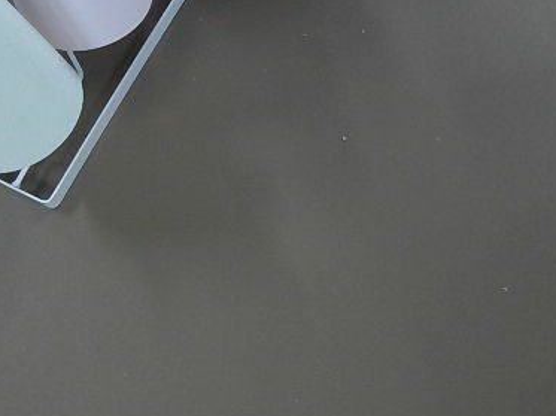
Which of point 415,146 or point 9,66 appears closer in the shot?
point 9,66

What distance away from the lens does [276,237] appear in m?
0.428

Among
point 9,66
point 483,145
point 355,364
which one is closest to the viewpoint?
point 9,66

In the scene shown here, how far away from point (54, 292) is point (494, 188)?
277 mm

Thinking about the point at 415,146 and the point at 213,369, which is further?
the point at 415,146

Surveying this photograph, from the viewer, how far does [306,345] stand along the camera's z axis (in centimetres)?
41.2

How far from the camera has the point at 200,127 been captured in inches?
17.56

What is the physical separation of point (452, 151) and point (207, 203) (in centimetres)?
15.8

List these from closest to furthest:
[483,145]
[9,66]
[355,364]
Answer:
[9,66], [355,364], [483,145]

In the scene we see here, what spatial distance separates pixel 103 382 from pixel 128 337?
2.9cm

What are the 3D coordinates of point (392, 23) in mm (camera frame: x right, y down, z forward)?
(77, -124, 460)

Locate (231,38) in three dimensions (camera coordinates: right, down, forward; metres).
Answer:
(-0.031, -0.114, 0.461)

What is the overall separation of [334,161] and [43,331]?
0.670 feet

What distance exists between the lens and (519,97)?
445 millimetres

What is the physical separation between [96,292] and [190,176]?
0.091m

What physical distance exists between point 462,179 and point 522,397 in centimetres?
13.2

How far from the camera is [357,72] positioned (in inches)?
17.80

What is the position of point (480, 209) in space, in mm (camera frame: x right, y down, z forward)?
(125, 1, 428)

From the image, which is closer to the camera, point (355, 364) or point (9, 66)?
point (9, 66)

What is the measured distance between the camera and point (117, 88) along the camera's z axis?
1.449 feet

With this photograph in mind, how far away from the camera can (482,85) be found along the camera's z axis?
44.7 cm

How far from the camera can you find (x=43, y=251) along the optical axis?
1.410 feet

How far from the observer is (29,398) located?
40.9 cm
